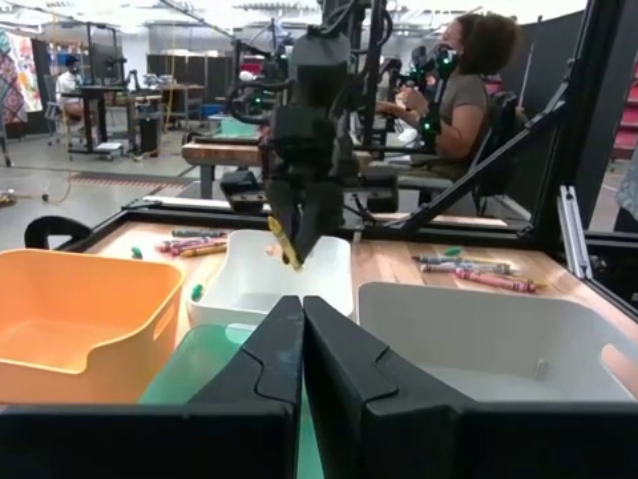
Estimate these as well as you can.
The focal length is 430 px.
Would shoving the orange bin @ (41, 326) leftward bring it closer to the middle of the picture? no
If the image centre were the origin and the x-axis pointed right, would the white bin @ (511, 346)'s x value be positive or negative? positive
Which side of the image, left or right, is farther from the orange bin @ (41, 326)? right
